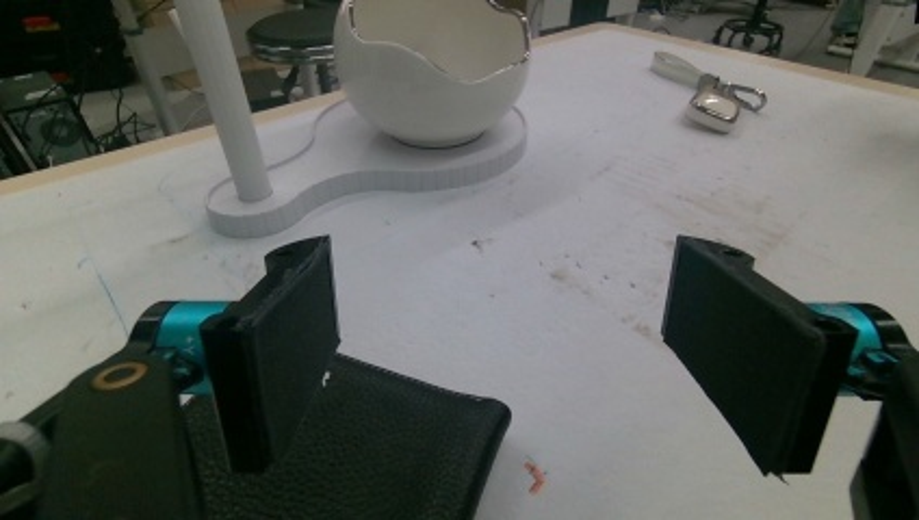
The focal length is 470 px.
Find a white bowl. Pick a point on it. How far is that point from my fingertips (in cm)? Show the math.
Where the fingertips would meet: at (499, 291), depth ≈ 11.4 cm
White bowl: at (410, 92), depth ≈ 28.5 cm
Forward = object depth - fingertip depth = 28.5 - 11.4 = 17.1 cm
Right of the fingertips ≈ -3.9 cm
Down from the fingertips ≈ -11.0 cm
Distance = sqrt(forward^2 + right^2 + down^2) = sqrt(17.1^2 + (-3.9)^2 + (-11.0)^2) = 20.7 cm
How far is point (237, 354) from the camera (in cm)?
6.8
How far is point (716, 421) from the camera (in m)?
0.19
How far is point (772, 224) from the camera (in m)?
0.29
